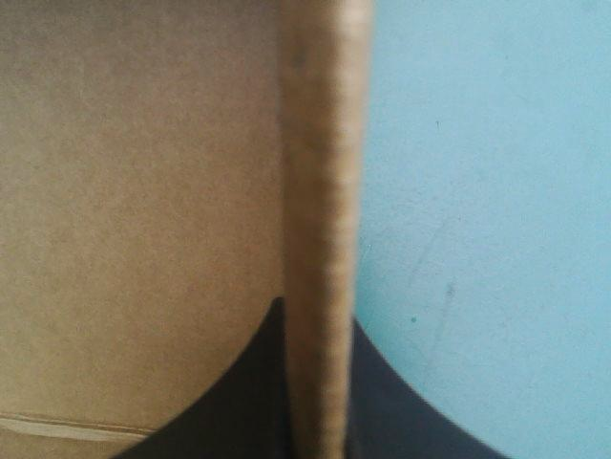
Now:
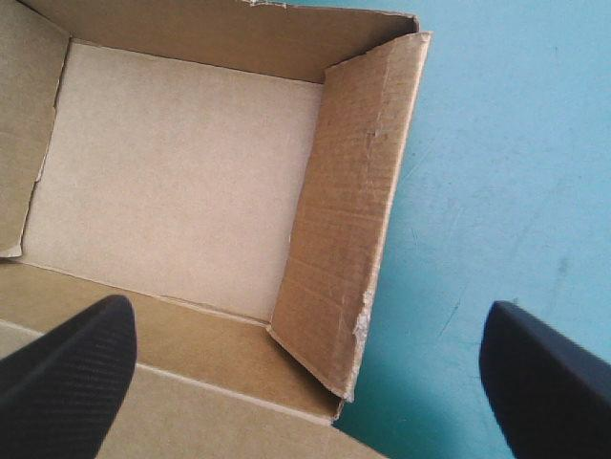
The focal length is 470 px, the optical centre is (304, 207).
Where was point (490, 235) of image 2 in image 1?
[393, 267]
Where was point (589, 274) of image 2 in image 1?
[471, 296]
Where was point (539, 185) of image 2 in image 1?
[429, 226]
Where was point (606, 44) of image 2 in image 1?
[474, 120]
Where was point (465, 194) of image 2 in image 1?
[373, 234]
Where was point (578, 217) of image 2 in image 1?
[459, 251]
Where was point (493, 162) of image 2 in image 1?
[393, 209]
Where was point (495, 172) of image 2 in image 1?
[395, 217]
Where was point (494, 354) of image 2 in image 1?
on the gripper
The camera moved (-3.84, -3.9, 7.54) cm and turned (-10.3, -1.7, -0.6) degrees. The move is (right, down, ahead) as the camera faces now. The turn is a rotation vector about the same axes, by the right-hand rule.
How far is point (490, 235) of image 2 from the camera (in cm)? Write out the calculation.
Same point in image 1: (393, 267)
Lens distortion: small
Corrected for the turn = (393, 267) rotated by (10.3, 1.7, 0.6) degrees = (407, 183)
Parallax in x = 407 - 490 = -83 px
Pixels from centre = 407 - 304 = 103 px
Depth = (focal length · move right - pixels from centre · move ahead) / parallax = (470 · (-3.84) - 103 · 7.54) / (-83) = (-1804.8 - 776.62) / (-83) = -2581.42 / (-83) = 31.1 cm
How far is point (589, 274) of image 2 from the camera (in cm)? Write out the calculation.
Same point in image 1: (471, 296)
Lens distortion: small
Corrected for the turn = (471, 296) rotated by (10.3, 1.7, 0.6) degrees = (483, 213)
Parallax in x = 483 - 589 = -106 px
Pixels from centre = 483 - 304 = 179 px
Depth = (focal length · move right - pixels from centre · move ahead) / parallax = (470 · (-3.84) - 179 · 7.54) / (-106) = (-1804.8 - 1349.66) / (-106) = -3154.46 / (-106) = 29.8 cm
